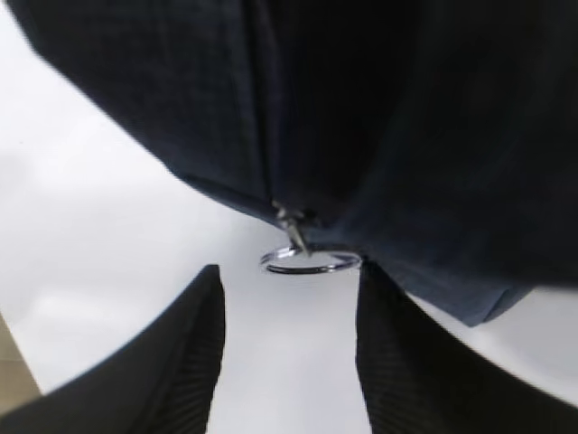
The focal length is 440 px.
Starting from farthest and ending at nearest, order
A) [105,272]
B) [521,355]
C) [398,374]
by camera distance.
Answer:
[105,272] > [521,355] > [398,374]

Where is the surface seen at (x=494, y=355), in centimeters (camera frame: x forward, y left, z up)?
(17.6, -8.0, -6.1)

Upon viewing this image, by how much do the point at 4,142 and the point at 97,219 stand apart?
10.4cm

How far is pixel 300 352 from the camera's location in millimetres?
199

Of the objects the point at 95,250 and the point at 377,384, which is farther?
the point at 95,250

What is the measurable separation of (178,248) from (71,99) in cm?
13.6

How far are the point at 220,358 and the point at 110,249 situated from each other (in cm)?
15.6

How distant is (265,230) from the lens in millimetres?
223

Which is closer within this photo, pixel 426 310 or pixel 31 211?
pixel 426 310

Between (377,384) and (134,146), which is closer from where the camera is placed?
(377,384)

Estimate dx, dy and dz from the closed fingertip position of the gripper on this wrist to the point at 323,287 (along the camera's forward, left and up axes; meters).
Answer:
(0.083, -0.016, -0.015)

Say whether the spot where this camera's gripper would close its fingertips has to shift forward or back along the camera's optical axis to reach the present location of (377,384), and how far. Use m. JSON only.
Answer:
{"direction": "back", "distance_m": 0.027}

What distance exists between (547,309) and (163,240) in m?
0.18

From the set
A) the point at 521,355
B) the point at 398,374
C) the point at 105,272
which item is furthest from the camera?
the point at 105,272

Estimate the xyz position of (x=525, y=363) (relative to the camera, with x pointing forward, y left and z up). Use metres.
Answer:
(0.173, -0.091, -0.063)

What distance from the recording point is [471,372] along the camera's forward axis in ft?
0.23

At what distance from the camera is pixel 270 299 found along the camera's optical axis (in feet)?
0.69

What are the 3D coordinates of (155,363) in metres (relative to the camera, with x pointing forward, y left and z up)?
(0.073, 0.022, -0.027)

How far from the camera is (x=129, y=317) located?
0.756 feet

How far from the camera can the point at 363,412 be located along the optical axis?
18.4 cm

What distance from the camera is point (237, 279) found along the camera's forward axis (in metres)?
0.22

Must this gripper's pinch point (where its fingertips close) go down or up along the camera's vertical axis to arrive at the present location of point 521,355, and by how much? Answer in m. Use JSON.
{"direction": "down", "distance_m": 0.035}

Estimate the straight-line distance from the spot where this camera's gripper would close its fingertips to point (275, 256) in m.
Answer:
0.09

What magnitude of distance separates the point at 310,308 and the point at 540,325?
0.306 ft

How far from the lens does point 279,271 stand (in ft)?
0.69

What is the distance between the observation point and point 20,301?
255 millimetres

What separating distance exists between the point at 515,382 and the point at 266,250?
0.16 metres
